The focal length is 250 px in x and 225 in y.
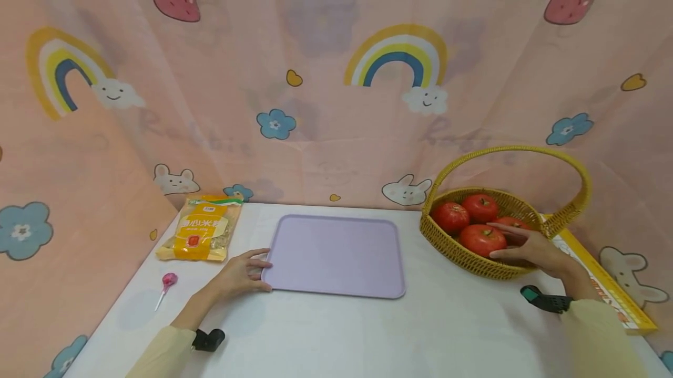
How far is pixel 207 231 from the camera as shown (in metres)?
0.592

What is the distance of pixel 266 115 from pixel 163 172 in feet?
1.125

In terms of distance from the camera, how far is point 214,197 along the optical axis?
713mm

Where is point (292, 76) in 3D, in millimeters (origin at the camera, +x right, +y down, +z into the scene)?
(-65, -236, 479)

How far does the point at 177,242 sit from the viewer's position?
579 millimetres

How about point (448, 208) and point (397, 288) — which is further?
point (448, 208)

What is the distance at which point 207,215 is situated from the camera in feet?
2.095

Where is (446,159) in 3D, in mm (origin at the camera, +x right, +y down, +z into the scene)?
(284, -77, 604)

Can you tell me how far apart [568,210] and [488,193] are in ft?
0.548

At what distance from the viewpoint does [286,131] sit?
0.568 m

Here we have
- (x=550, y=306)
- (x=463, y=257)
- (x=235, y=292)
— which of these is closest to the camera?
(x=550, y=306)

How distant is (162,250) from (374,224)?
503mm

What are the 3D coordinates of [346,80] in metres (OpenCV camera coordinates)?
(0.037, -0.231, 0.486)

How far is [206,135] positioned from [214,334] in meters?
0.450

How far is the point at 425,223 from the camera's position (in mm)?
598

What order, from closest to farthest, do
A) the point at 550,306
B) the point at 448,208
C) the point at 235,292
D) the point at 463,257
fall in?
1. the point at 550,306
2. the point at 235,292
3. the point at 463,257
4. the point at 448,208

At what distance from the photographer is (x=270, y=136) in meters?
0.579

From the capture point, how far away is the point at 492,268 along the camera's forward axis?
50.6 cm

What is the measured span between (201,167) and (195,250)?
235 mm

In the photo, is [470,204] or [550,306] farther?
[470,204]

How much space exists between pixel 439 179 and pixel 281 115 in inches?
14.08

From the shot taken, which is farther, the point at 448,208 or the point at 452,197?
the point at 452,197

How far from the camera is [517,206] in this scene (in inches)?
24.55
